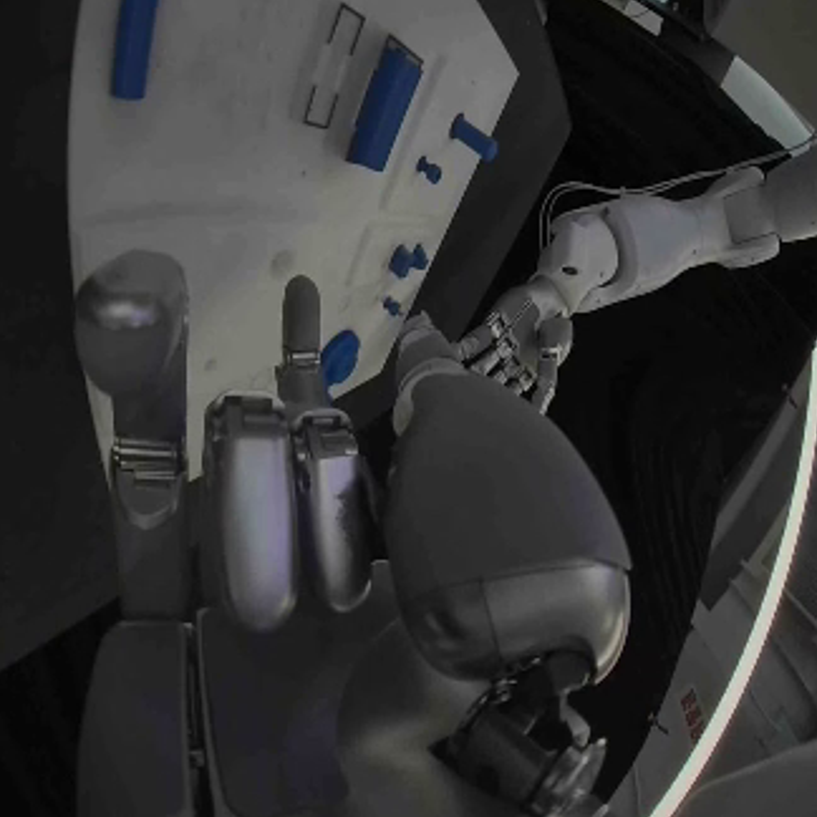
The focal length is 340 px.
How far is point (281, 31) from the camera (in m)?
0.133
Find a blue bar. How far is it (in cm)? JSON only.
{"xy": [384, 107], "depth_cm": 17.8}
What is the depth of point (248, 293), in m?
0.209
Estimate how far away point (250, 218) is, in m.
0.183
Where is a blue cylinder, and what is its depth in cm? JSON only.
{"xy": [460, 129], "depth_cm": 27.2}
